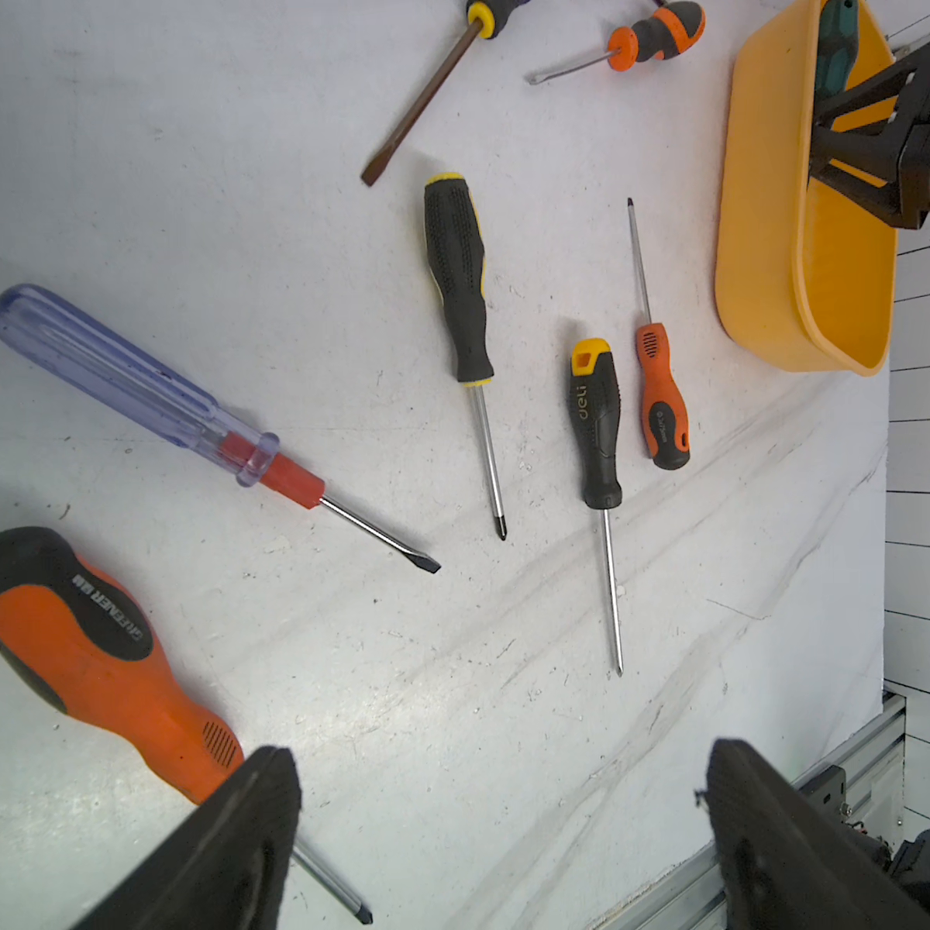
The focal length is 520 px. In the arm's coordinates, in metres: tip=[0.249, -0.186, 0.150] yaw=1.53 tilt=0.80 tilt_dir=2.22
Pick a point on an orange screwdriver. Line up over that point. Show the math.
Orange screwdriver: pixel (56, 614)
Where the gripper would land: (266, 608)
Error right in the picture ≈ -0.062 m
Error up in the picture ≈ 0.013 m
Picture right, in the arm's axes = (cos(yaw), sin(yaw)) = (cos(1.53), sin(1.53)) = (0.041, 0.999)
Picture up, in the arm's axes = (-sin(yaw), cos(yaw)) = (-0.999, 0.041)
Move = error right · picture right + error up · picture up = -0.062 · (0.041, 0.999) + 0.013 · (-0.999, 0.041) = (-0.016, -0.061) m
Target = tip + move = (0.249, -0.186) + (-0.016, -0.061) = (0.233, -0.247) m
Distance to move = √((-0.016)² + (-0.061)²) = 0.063 m
Lined up before moving (within 0.02 m)? 0.063 ≥ 0.02, so no
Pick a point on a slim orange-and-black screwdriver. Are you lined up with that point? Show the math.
Slim orange-and-black screwdriver: pixel (666, 418)
Where the gripper would land: (266, 608)
Error right in the picture ≈ 0.222 m
Error up in the picture ≈ 0.078 m
Picture right, in the arm's axes = (cos(yaw), sin(yaw)) = (cos(1.53), sin(1.53)) = (0.041, 0.999)
Picture up, in the arm's axes = (-sin(yaw), cos(yaw)) = (-0.999, 0.041)
Move = error right · picture right + error up · picture up = 0.222 · (0.041, 0.999) + 0.078 · (-0.999, 0.041) = (-0.069, 0.225) m
Target = tip + move = (0.249, -0.186) + (-0.069, 0.225) = (0.180, 0.039) m
Distance to move = √((-0.069)² + 0.225²) = 0.235 m
Lined up (within 0.02 m)? 0.235 ≥ 0.02, so no
